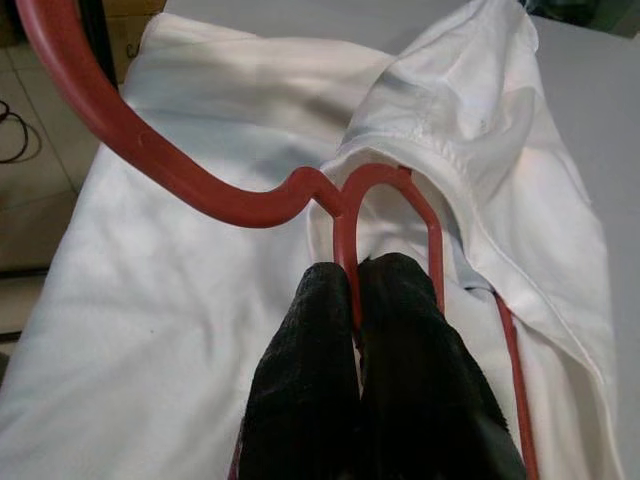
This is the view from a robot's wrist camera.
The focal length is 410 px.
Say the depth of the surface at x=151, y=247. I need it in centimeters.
Approximately 15.3 cm.

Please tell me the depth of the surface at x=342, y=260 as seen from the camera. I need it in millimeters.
Approximately 96 mm.

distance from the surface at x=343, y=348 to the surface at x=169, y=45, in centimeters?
Approximately 23.5 cm.

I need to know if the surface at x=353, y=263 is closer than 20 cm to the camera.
Yes.

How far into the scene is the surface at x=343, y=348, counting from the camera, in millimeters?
Approximately 67 mm.

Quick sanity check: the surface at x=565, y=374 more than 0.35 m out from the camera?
No.

